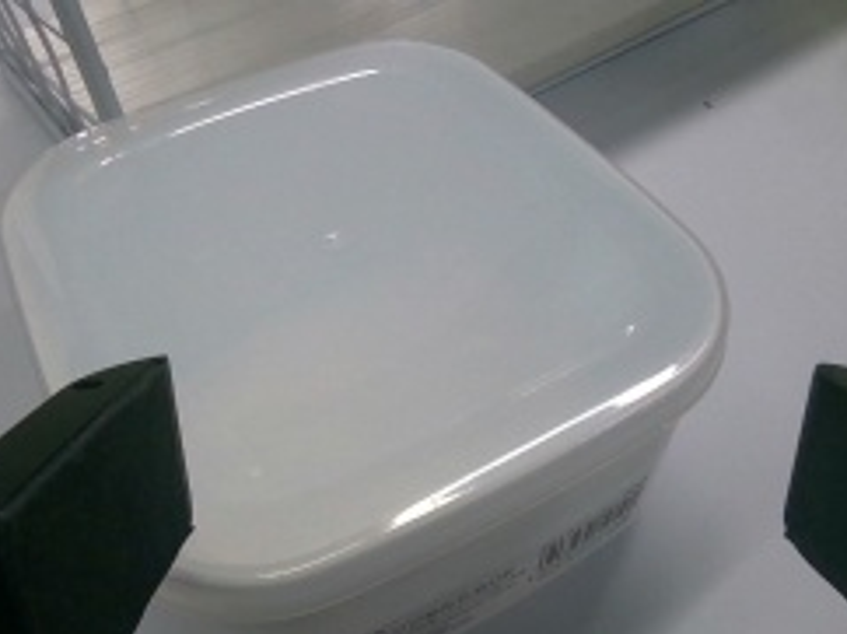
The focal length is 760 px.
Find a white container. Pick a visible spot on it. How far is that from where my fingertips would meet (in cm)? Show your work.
Where the fingertips would meet: pixel (505, 434), depth ~ 11.2 cm
White container: pixel (481, 404), depth ~ 12.3 cm
Forward = object depth - fingertip depth = 12.3 - 11.2 = 1.1 cm
Right of the fingertips ~ -0.3 cm
Down from the fingertips ~ -0.5 cm
Total distance = sqrt(forward**2 + right**2 + down**2) = sqrt(1.1**2 + (-0.3)**2 + (-0.5)**2) = 1.2 cm
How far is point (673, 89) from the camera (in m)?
0.280
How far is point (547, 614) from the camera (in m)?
0.162
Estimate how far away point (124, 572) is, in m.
0.082
